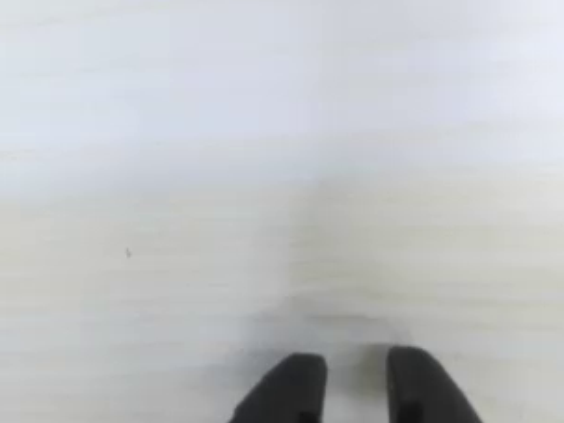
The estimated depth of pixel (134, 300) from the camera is 14.0 cm.
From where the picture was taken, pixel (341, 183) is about 13.1 cm away.
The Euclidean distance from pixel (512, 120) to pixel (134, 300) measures 8.6 cm.
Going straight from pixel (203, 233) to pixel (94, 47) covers 4.6 cm.
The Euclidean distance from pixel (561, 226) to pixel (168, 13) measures 8.9 cm.
